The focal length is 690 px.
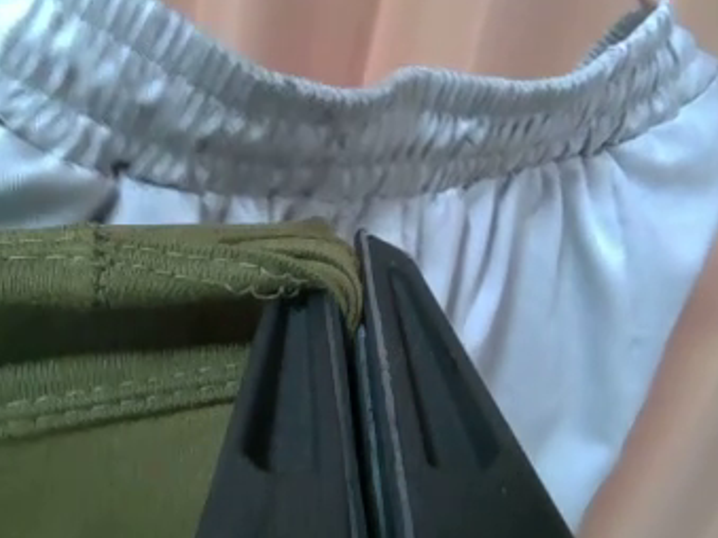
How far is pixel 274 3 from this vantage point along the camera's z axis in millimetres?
490

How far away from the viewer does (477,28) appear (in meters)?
0.467

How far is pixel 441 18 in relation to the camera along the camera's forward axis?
468mm

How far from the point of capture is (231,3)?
0.500 metres

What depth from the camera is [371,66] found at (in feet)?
1.610

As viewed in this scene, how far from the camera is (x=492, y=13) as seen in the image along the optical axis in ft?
1.513

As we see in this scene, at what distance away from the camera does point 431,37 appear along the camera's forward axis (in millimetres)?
476

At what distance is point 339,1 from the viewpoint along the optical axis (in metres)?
0.476
